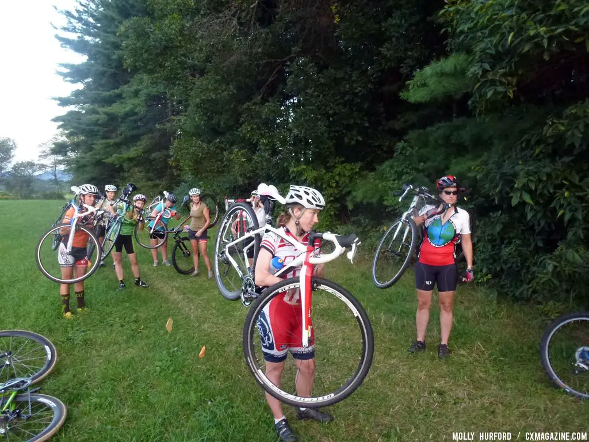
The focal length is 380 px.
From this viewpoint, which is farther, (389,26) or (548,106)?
(389,26)

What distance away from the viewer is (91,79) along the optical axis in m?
30.9

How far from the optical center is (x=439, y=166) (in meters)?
7.01

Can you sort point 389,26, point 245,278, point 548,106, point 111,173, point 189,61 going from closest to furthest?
point 245,278
point 548,106
point 389,26
point 189,61
point 111,173

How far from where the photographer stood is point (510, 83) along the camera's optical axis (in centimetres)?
441

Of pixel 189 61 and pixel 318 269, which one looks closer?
pixel 318 269

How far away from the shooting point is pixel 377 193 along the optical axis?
8250 millimetres

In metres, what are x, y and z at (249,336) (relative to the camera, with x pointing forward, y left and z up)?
(2.71, 0.32, -0.83)

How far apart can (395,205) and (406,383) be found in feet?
13.7

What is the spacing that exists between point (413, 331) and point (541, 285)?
1.60 metres

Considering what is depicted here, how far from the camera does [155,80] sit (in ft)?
44.4

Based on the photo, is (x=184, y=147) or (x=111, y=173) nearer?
(x=184, y=147)

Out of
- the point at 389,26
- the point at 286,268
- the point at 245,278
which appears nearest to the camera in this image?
the point at 286,268

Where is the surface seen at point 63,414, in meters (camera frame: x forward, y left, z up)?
(3.33, 2.03, -1.71)

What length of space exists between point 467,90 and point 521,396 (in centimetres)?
416

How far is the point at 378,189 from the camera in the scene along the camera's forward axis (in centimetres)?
825

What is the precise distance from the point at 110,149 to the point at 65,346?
26.5m

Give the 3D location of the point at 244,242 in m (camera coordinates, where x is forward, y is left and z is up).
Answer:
(4.05, 0.53, -0.23)

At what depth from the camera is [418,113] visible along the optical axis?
8.64 metres

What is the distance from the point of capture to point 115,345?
193 inches

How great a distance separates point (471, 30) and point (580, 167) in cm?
217

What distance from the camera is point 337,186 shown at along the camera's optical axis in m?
10.0

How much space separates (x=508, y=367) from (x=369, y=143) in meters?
7.02
